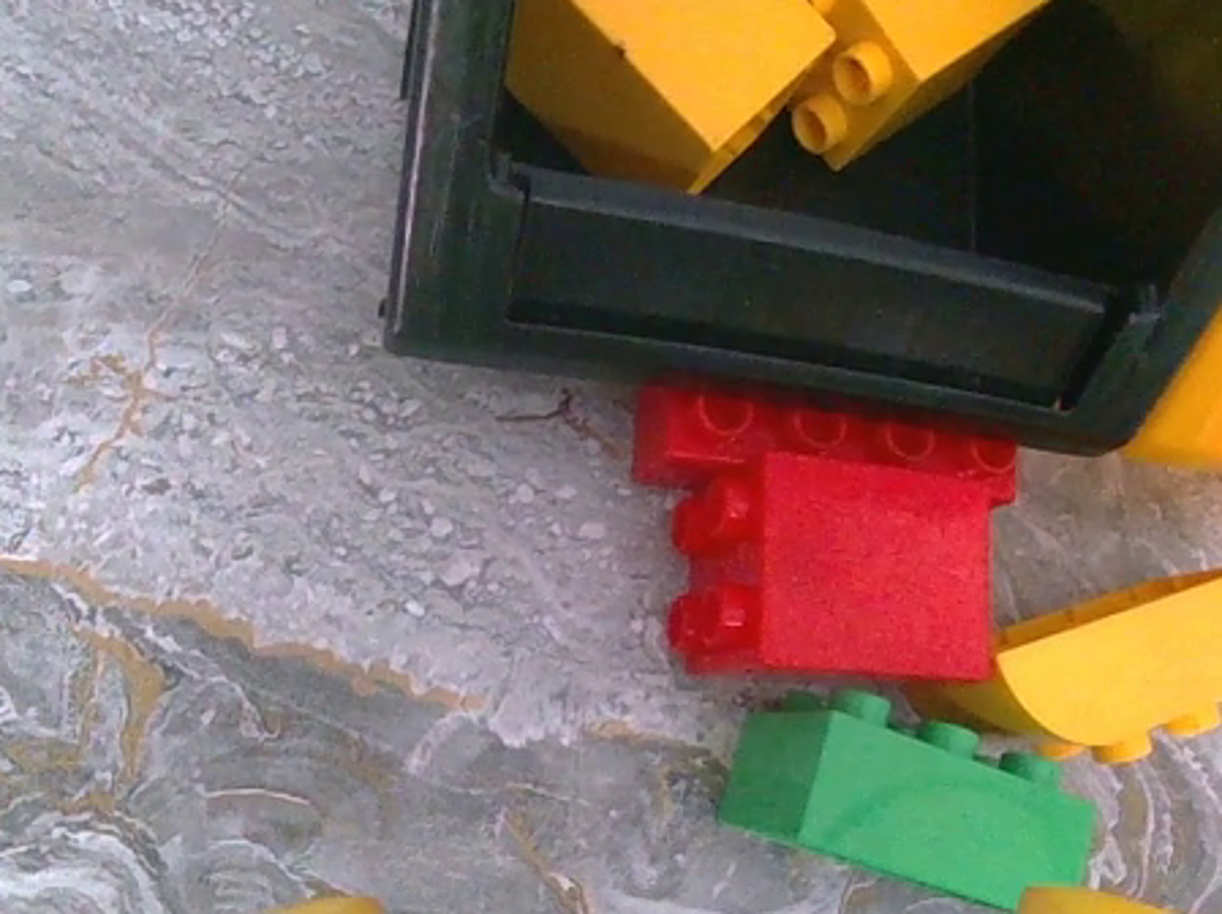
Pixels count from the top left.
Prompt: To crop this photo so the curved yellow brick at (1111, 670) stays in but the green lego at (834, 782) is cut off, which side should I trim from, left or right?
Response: left

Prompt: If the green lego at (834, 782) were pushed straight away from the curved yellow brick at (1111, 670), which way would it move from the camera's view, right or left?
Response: left

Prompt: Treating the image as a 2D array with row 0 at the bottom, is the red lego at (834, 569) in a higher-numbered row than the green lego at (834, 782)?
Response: yes

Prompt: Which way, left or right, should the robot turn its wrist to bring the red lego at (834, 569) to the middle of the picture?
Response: right

